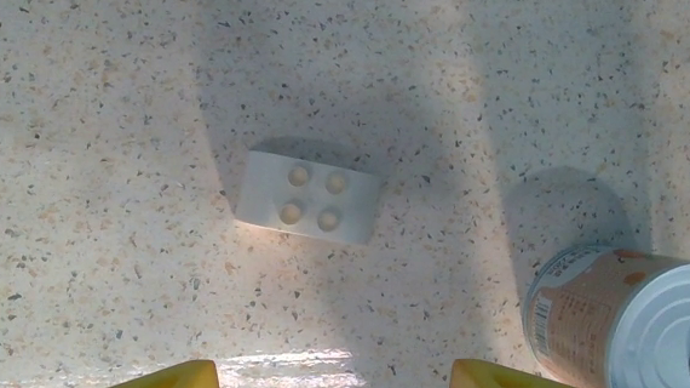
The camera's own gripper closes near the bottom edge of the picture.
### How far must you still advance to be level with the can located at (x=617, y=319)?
about 7.3 centimeters

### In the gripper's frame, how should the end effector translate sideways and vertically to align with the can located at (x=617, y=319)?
right: 10.8 centimeters and down: 4.4 centimeters

